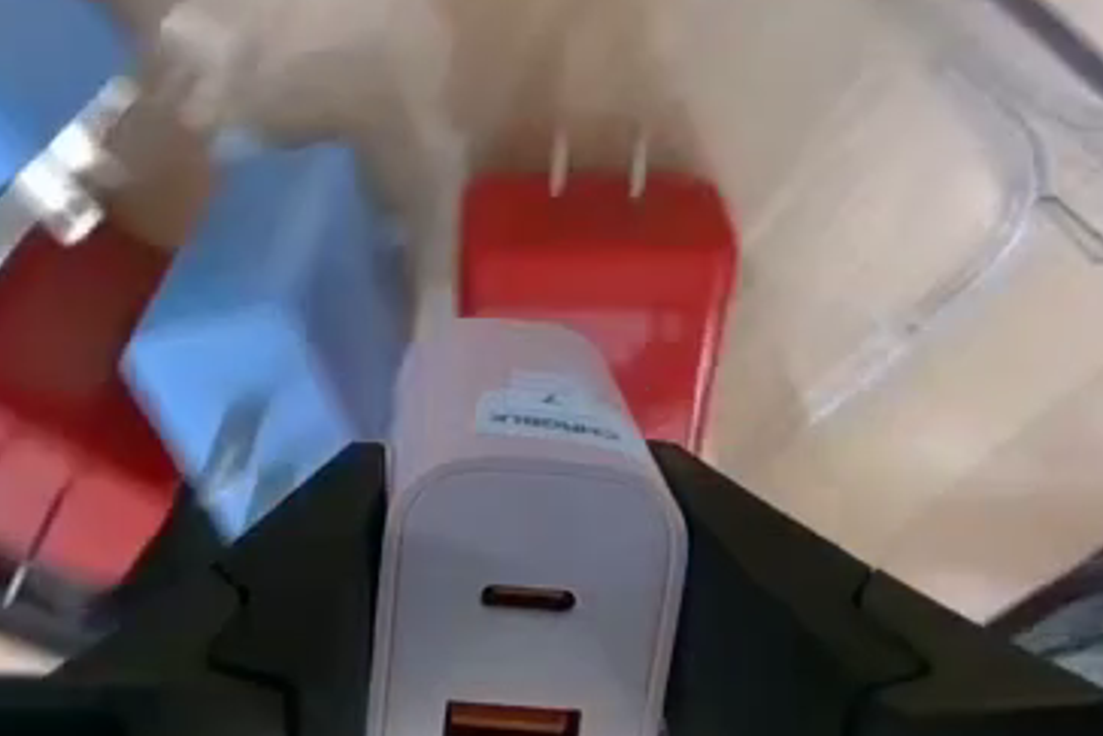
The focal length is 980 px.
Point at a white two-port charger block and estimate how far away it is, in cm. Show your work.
Pixel: (534, 537)
Edges: (382, 577), (678, 605)
Apparent size = √((678 − 382)² + (605 − 577)²) = 297 px
Real size ≈ 2.6 cm
Distance from the camera = focal length × real size / apparent size = 980 × 2.6 / 297 = 8.6 cm
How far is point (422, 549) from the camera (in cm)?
8.5
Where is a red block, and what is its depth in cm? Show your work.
Pixel: (595, 258)
Edges: (460, 263), (724, 318)
Apparent size = √((724 − 460)² + (318 − 263)²) = 270 px
Real size ≈ 4.4 cm
Distance from the camera = focal length × real size / apparent size = 980 × 4.4 / 270 = 16.0 cm
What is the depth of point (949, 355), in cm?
19.9
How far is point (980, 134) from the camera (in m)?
0.171
